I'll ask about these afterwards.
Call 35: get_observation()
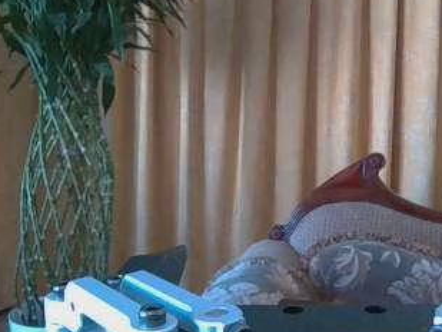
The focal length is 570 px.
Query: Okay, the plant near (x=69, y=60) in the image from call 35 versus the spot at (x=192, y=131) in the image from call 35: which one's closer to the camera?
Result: plant near (x=69, y=60) in the image from call 35
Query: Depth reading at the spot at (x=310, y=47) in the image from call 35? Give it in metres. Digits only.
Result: 2.37
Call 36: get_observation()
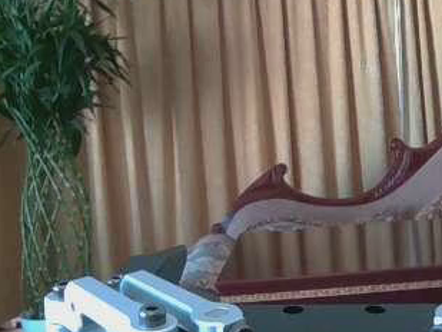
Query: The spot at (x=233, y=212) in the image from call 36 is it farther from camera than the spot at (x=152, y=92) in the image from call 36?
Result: No.
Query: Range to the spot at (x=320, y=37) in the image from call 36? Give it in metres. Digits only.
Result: 3.14
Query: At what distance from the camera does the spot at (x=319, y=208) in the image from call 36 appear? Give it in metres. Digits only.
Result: 2.61
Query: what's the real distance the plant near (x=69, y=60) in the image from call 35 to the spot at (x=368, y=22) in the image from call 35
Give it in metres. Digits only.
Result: 1.21
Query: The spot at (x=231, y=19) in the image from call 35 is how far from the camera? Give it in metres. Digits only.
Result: 2.45
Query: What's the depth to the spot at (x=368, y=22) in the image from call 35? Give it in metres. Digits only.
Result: 2.29
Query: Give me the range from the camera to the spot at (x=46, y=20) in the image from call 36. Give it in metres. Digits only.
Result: 2.46
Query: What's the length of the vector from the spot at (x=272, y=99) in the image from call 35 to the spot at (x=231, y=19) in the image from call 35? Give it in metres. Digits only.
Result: 0.40
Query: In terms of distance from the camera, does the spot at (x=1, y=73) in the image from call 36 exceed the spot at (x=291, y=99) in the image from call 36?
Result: No.
